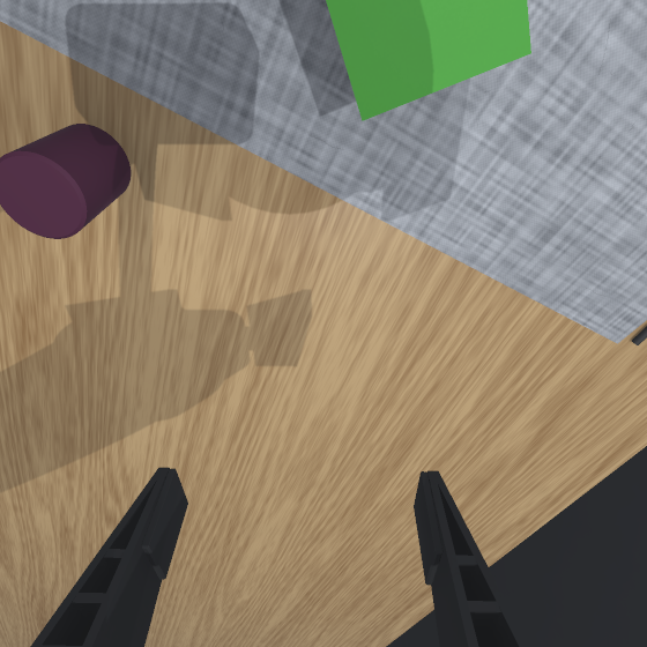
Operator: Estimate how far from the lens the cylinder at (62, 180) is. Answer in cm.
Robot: Depth: 15.8 centimetres.
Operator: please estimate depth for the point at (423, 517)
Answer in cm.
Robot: Depth: 10.7 centimetres.
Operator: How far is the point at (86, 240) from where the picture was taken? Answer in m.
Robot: About 0.224 metres from the camera.
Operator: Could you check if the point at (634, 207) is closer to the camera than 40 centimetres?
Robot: Yes.
